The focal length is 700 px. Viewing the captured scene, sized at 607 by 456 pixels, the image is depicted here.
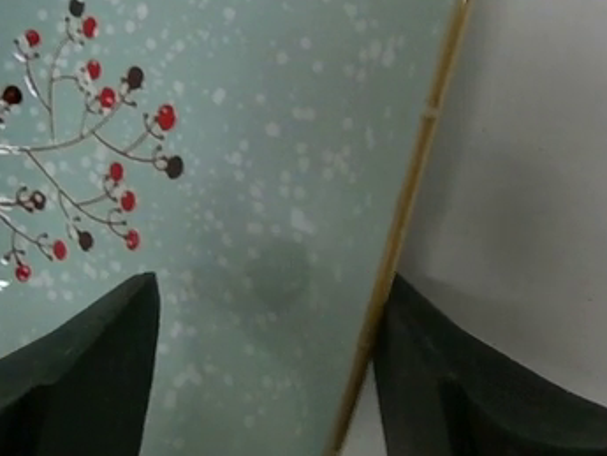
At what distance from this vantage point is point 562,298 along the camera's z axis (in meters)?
0.135

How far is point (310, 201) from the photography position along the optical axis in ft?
0.499

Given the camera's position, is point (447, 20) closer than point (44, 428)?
No

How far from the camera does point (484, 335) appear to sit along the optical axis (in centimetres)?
14.3

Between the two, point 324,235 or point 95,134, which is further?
point 95,134

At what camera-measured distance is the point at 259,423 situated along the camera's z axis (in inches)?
6.04

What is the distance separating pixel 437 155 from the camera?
14.3 centimetres

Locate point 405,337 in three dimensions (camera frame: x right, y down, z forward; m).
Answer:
(0.015, 0.016, 0.104)

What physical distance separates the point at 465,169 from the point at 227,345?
0.065m

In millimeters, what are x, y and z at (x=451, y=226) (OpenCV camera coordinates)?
(30, 0, 144)

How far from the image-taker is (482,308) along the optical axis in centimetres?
14.3

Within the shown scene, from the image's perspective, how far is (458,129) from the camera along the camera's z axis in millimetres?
141

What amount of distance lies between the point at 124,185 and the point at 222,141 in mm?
32

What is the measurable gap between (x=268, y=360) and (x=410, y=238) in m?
0.040

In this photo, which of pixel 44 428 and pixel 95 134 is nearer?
pixel 44 428

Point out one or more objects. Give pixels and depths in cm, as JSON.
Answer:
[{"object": "green plate", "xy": [233, 30], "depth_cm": 15.8}]

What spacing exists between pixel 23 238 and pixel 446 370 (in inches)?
5.57

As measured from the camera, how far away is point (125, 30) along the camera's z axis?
0.566 ft
